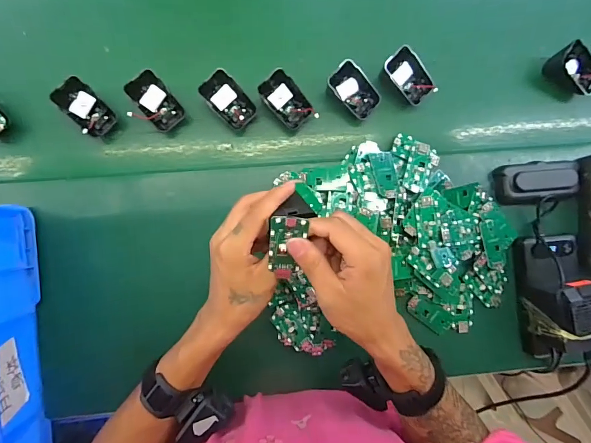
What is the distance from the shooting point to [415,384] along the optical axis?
1.124ft

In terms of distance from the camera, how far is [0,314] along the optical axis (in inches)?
15.31

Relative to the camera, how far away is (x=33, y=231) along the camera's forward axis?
447mm

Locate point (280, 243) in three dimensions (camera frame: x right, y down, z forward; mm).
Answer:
(-13, 19, 321)

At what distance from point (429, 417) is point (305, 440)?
13.2 cm

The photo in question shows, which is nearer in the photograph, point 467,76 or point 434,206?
point 434,206

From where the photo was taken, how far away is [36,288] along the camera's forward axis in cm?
45.0

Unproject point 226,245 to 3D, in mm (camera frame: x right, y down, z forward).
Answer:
(-60, 21, 319)

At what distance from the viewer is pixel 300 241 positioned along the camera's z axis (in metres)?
0.314

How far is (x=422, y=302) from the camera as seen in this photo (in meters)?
0.478

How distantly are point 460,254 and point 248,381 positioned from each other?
333 mm

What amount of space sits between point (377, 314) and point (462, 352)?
0.256 metres

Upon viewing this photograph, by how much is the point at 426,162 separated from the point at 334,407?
31.7 centimetres

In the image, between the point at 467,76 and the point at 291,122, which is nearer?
the point at 291,122

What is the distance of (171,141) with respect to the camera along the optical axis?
48.3 cm

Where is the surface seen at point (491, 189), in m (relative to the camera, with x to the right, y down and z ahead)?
(0.266, -0.043, 0.500)

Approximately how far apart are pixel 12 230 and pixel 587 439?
1161 mm

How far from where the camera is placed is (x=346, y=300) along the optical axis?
1.008 ft

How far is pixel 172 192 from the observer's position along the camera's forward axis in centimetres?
47.1

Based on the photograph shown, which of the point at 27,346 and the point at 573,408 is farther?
the point at 573,408

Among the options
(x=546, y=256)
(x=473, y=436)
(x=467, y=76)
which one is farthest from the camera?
(x=467, y=76)

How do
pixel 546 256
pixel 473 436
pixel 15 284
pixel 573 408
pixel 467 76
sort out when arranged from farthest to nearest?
pixel 573 408 > pixel 467 76 > pixel 546 256 > pixel 15 284 > pixel 473 436

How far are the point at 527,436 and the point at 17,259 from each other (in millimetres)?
1333
